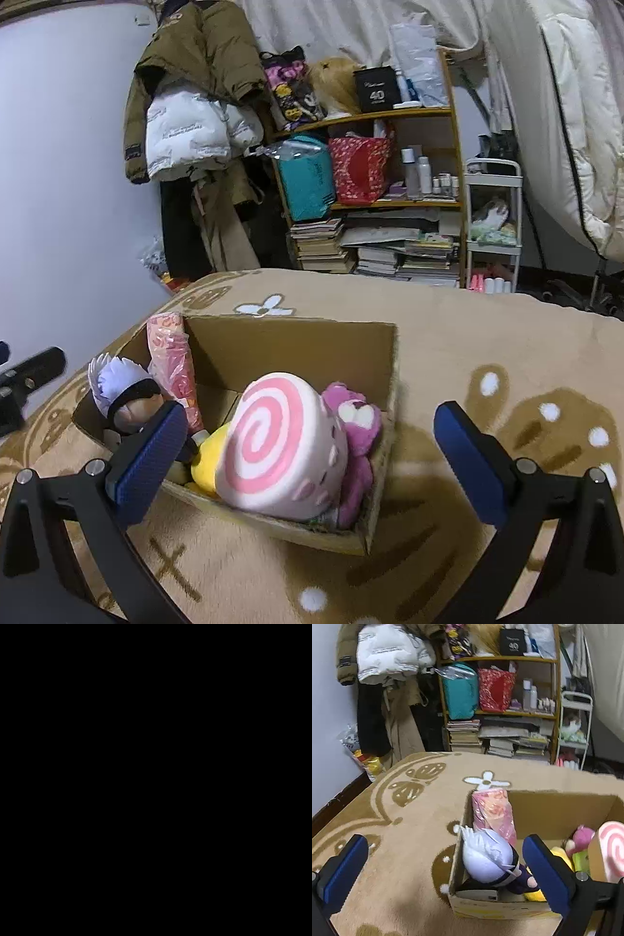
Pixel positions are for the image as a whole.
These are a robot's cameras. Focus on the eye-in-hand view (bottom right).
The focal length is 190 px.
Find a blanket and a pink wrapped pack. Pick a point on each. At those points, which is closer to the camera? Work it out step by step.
Blanket: pixel (402, 827), depth ≈ 35.8 cm
Pink wrapped pack: pixel (492, 814), depth ≈ 21.8 cm
Compare the depths: 21.8 < 35.8
Closer to the camera: pink wrapped pack
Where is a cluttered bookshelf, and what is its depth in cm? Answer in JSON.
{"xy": [503, 704], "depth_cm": 97.1}
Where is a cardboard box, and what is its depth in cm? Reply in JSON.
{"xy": [540, 803], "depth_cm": 23.7}
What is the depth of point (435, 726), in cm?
119.4
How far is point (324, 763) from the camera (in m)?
0.993
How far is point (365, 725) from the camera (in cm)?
99.0
